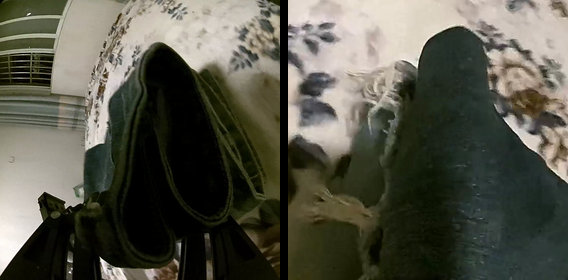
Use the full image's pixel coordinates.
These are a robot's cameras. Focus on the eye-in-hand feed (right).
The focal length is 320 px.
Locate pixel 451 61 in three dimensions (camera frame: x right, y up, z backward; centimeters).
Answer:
(1.2, 4.1, -15.8)

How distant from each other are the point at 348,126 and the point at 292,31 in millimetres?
100

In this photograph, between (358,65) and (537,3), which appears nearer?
(358,65)

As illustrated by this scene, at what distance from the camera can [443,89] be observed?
147 mm

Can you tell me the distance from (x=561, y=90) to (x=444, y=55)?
33.9 centimetres

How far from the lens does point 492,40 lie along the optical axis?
393 millimetres

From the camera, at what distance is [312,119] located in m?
0.206

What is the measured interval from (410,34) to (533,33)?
0.847ft

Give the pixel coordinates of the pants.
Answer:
(447, 234)

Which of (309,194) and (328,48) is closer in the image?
(309,194)

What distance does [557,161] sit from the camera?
356 mm

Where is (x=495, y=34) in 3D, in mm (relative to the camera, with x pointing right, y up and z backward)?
(88, 144, -403)

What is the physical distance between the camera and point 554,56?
1.570ft

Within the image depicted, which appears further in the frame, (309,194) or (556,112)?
(556,112)

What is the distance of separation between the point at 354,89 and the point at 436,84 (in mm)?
106

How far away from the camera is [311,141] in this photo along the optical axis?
0.648 ft

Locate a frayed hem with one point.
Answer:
(339, 213)

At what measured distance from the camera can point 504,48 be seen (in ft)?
1.311

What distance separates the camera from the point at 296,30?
0.236 metres
